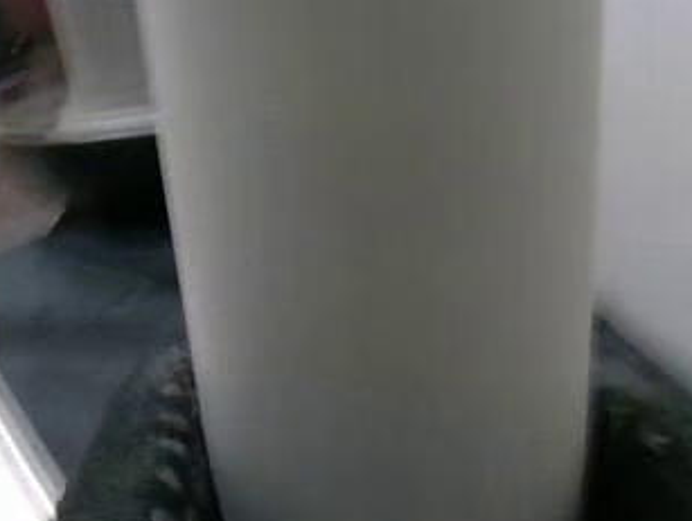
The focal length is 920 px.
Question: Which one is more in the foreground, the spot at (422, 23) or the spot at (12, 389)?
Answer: The spot at (422, 23)

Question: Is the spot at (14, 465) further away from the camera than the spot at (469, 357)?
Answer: Yep

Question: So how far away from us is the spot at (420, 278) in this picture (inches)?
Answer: About 2.4 inches

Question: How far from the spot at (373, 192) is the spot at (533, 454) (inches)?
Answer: About 0.9 inches

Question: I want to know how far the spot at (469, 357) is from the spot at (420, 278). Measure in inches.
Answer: About 0.3 inches

